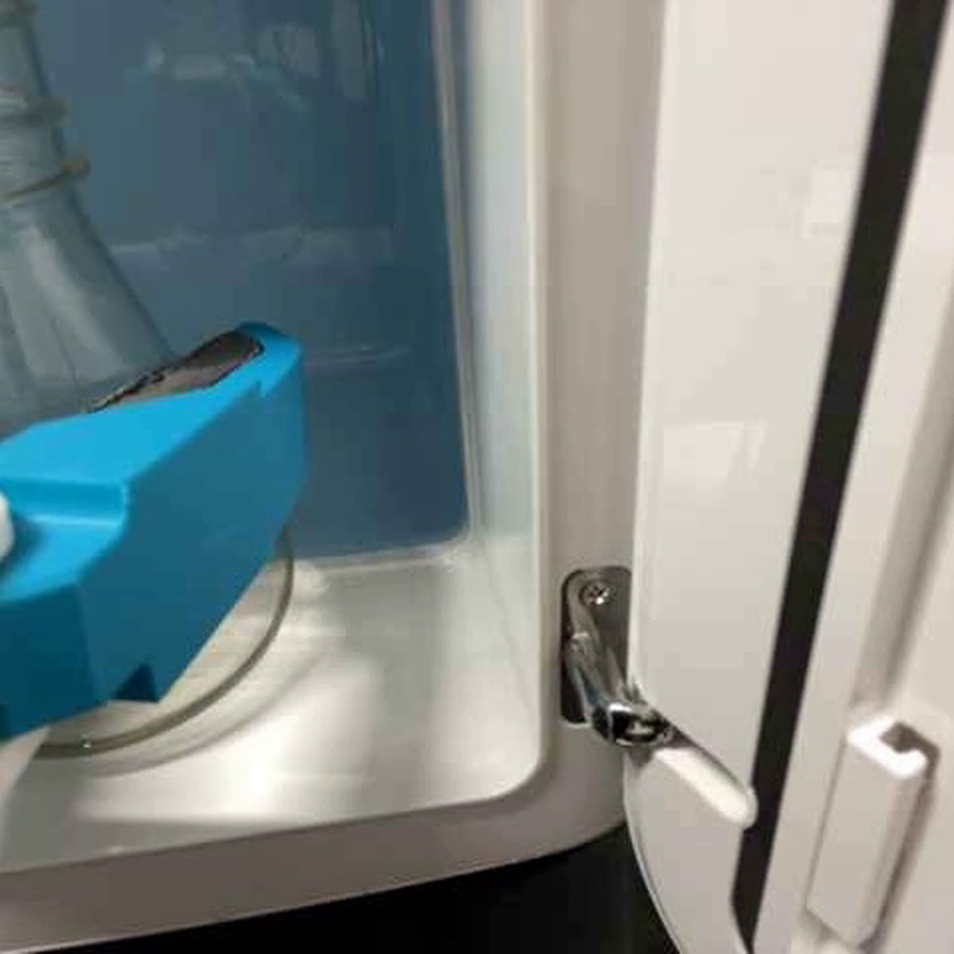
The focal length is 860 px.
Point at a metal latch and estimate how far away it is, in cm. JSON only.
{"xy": [599, 700], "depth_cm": 14.4}
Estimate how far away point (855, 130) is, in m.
0.083
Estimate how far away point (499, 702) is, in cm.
18.5
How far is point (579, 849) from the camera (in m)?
0.183
